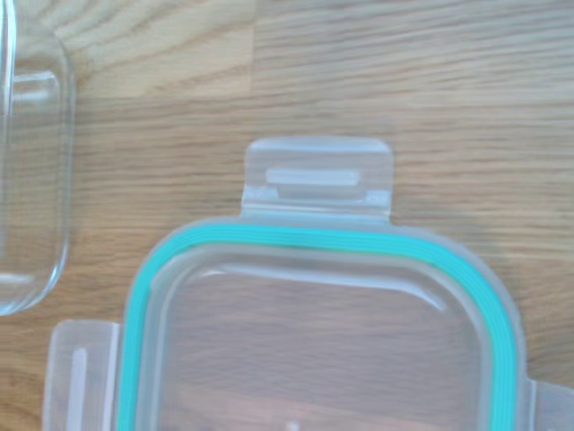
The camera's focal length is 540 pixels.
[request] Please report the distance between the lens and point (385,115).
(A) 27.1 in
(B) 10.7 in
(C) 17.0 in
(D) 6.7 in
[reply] D
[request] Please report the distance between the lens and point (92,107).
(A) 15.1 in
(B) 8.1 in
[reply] B
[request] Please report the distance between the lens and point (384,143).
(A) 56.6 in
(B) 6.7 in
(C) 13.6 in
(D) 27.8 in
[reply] B
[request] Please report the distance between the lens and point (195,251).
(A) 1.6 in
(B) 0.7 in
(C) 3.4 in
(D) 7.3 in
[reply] D
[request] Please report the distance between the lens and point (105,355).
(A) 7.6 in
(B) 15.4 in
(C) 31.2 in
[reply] A
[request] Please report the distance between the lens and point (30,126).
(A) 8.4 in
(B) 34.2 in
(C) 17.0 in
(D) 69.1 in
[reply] A
